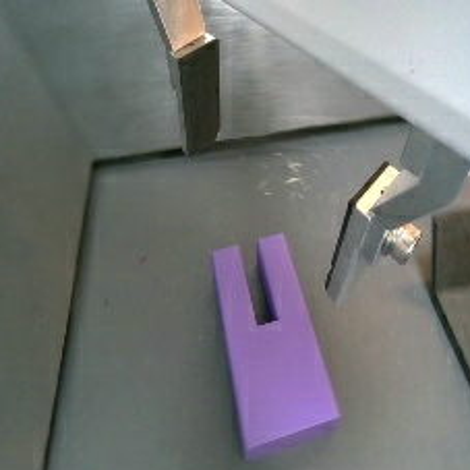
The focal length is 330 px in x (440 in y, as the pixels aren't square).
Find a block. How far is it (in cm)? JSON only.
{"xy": [282, 388], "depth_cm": 17.7}
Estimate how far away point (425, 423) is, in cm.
18.6
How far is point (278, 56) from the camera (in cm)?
29.2
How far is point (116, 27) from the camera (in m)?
0.279
